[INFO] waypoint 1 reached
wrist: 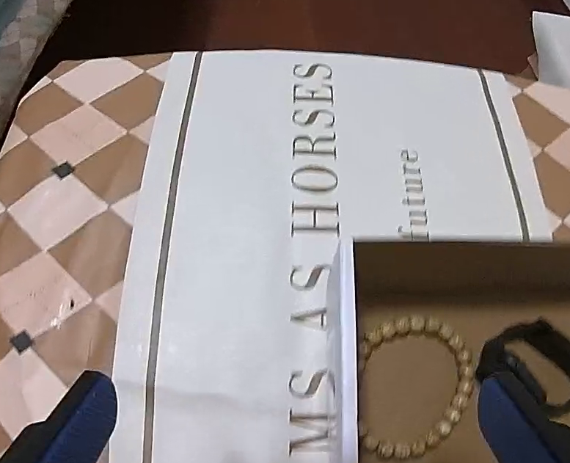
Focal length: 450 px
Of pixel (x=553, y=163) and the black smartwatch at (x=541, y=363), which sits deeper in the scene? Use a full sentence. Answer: Of the pair pixel (x=553, y=163) and the black smartwatch at (x=541, y=363), the one farther out is pixel (x=553, y=163).
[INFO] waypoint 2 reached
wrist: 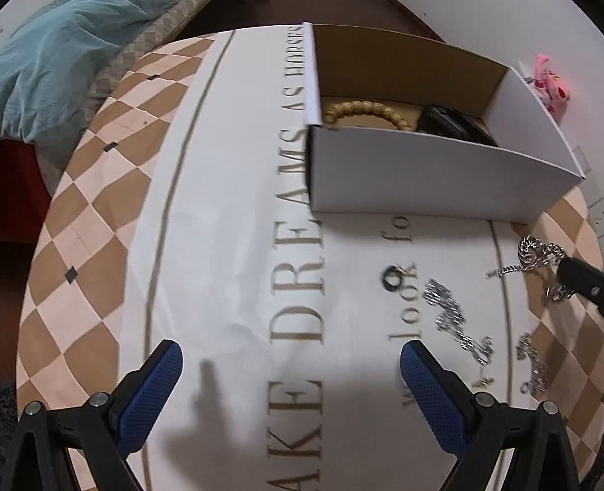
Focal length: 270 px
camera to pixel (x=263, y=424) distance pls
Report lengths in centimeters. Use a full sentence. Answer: From the viewpoint of this photo, pixel (x=263, y=424) is 11.5 centimetres away.
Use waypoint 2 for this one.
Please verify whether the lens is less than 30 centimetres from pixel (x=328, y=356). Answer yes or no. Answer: Yes
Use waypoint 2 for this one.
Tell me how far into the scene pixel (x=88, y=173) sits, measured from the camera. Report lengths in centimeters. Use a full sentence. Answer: Along the camera's viewing axis, pixel (x=88, y=173) is 18.3 centimetres out.
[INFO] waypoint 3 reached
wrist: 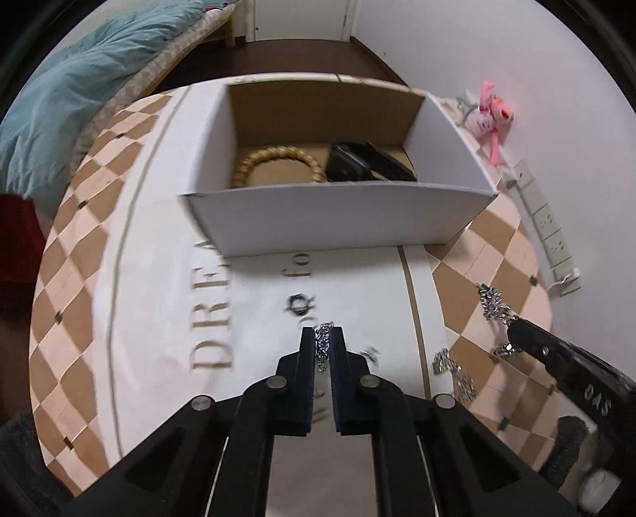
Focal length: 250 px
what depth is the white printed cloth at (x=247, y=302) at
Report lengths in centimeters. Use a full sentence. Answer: The white printed cloth at (x=247, y=302) is at a depth of 15.0 centimetres.
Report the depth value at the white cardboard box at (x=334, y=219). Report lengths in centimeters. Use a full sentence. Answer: The white cardboard box at (x=334, y=219) sits 13.3 centimetres from the camera.
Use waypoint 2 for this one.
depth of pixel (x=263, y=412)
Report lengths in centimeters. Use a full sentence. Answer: The camera is separated from pixel (x=263, y=412) by 11.8 centimetres.
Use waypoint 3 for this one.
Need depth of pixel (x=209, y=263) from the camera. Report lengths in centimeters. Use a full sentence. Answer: As far as I can tell, pixel (x=209, y=263) is 15.7 centimetres from the camera.
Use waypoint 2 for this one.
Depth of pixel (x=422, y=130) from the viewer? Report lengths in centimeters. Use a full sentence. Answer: The photo places pixel (x=422, y=130) at a depth of 17.3 centimetres.
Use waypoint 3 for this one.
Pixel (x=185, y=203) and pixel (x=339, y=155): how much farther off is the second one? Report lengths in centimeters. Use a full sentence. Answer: How much farther pixel (x=339, y=155) is than pixel (x=185, y=203) from the camera: 6.6 centimetres.
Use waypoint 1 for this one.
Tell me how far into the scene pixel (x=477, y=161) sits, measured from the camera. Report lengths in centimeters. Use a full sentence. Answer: Looking through the camera, pixel (x=477, y=161) is about 28.7 centimetres away.
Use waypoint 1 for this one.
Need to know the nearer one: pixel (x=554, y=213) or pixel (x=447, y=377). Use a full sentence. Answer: Of the two, pixel (x=554, y=213) and pixel (x=447, y=377), the one nearest the camera is pixel (x=447, y=377).
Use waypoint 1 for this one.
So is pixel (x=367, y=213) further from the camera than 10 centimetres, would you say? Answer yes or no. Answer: Yes
